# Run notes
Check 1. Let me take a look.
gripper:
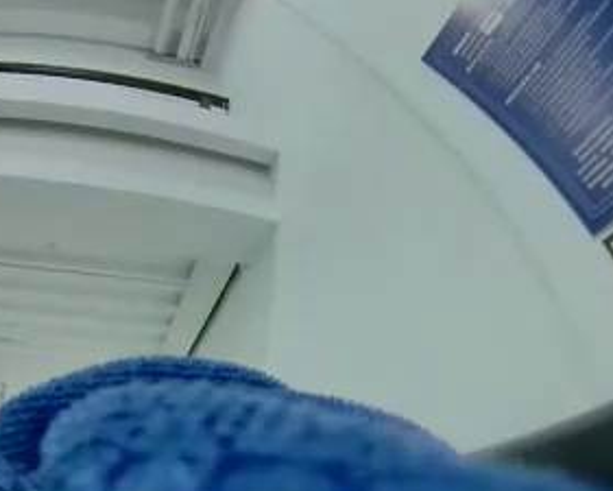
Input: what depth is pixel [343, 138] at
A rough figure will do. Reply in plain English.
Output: Pixel [343, 138] appears at a camera distance of 0.86m.
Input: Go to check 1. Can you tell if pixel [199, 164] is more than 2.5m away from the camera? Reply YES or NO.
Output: NO
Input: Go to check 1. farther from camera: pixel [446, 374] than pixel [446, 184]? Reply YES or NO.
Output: NO
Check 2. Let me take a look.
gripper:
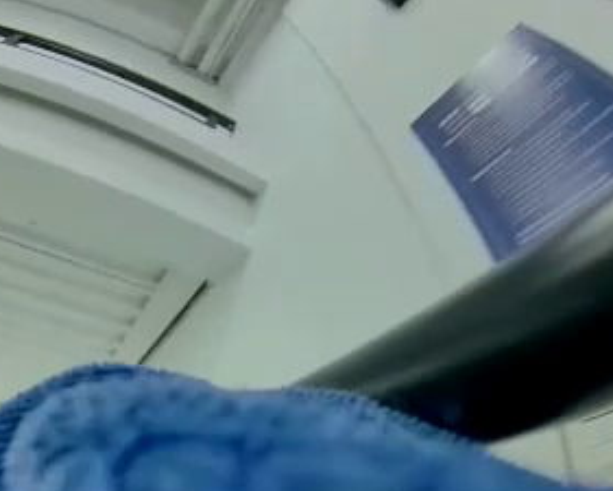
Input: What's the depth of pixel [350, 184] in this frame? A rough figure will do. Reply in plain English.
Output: The estimated depth of pixel [350, 184] from the camera is 0.82m.
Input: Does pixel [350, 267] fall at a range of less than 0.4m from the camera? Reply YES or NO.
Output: NO
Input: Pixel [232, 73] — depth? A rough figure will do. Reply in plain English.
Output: Seen from the camera, pixel [232, 73] lies at a depth of 2.79m.
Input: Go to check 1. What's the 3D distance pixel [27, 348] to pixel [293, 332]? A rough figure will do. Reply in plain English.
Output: The distance from pixel [27, 348] to pixel [293, 332] is 1.96m.
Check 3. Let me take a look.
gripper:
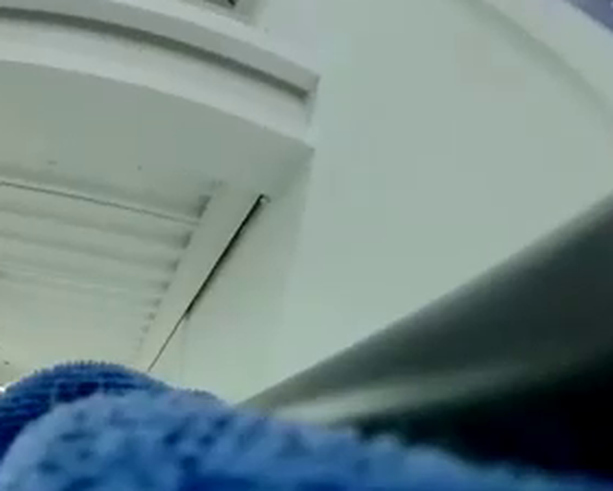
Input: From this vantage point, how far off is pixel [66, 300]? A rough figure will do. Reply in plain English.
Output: Relative to the camera, pixel [66, 300] sits at a depth of 1.78m.
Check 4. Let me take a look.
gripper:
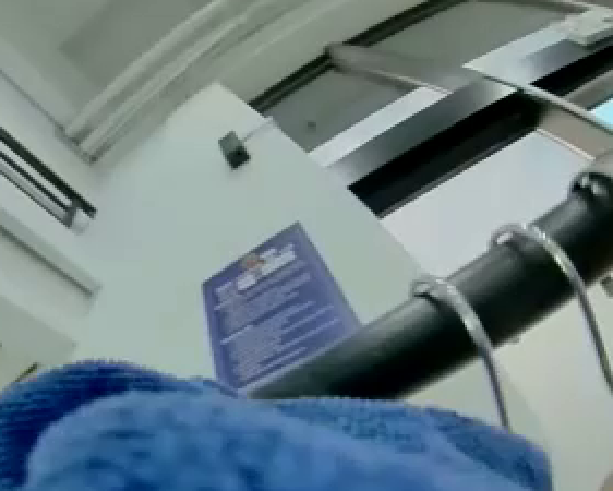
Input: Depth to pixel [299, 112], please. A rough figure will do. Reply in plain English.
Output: Along the camera's viewing axis, pixel [299, 112] is 2.54m out.
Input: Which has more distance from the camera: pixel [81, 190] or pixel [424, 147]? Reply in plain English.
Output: Of the pair pixel [424, 147] and pixel [81, 190], the one farther out is pixel [81, 190].
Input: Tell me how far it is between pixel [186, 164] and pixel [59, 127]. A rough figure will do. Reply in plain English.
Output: The distance of pixel [186, 164] from pixel [59, 127] is about 2.02m.
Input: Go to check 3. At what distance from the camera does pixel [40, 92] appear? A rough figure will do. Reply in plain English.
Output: The range from the camera to pixel [40, 92] is 0.68m.
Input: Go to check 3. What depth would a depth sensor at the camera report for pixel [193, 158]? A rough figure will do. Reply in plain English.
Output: The image puts pixel [193, 158] at a depth of 0.95m.
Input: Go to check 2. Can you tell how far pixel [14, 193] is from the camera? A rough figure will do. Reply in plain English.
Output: The estimated depth of pixel [14, 193] from the camera is 0.82m.
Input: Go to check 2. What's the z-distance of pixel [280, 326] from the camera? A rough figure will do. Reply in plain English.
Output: The depth of pixel [280, 326] is 0.79m.
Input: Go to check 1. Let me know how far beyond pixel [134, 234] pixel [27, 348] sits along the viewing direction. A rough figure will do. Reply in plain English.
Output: How much farther pixel [27, 348] is than pixel [134, 234] from the camera: 0.60m.
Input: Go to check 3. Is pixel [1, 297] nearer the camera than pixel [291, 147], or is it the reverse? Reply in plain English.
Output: Between pixel [291, 147] and pixel [1, 297], the nearer to the camera turns out to be pixel [291, 147].
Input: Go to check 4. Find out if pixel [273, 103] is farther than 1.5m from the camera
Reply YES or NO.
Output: YES
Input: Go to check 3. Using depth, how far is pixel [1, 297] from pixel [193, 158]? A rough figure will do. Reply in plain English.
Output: The distance from pixel [1, 297] to pixel [193, 158] is 1.90m.
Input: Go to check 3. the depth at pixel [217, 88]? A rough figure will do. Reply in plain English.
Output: Pixel [217, 88] lies at roughly 0.92m from the camera.
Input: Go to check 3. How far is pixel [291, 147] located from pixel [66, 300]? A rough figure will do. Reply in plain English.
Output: A straight line from pixel [291, 147] to pixel [66, 300] would be 1.81m long.
